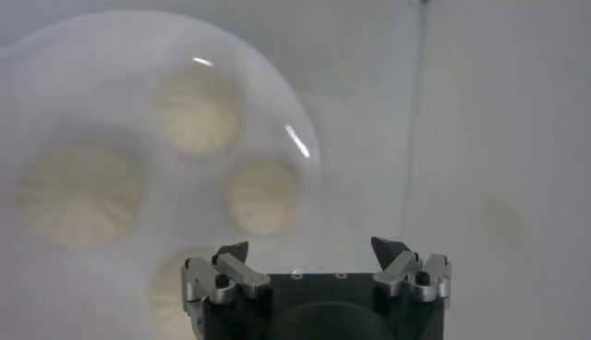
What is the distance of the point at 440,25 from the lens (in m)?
0.487

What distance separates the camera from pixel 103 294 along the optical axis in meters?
0.257

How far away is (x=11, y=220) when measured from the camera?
0.731ft

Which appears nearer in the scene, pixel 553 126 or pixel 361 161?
pixel 553 126

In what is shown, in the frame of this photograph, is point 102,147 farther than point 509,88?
No

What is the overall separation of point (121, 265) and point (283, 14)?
319 mm

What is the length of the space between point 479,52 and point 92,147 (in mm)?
478

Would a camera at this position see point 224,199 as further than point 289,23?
No

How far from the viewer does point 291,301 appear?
0.143 m

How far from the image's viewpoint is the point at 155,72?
27.5 centimetres

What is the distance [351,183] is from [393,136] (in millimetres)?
113

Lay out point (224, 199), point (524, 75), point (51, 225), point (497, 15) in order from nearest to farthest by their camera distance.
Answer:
point (51, 225)
point (224, 199)
point (524, 75)
point (497, 15)

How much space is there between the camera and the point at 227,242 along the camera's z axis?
318 millimetres

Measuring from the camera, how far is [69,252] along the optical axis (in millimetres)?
244

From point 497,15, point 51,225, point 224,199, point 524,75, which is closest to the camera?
point 51,225

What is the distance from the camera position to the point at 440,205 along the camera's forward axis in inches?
16.70

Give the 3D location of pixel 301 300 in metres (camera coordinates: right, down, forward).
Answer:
(0.002, 0.059, 0.143)

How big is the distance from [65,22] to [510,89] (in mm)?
464

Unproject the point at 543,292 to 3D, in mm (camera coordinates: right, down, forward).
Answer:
(252, 120, 309)

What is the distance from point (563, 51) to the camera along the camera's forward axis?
33.5cm

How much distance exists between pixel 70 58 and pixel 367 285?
10.69 inches

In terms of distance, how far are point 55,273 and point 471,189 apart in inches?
17.64

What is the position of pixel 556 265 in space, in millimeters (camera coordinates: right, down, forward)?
(261, 91, 304)
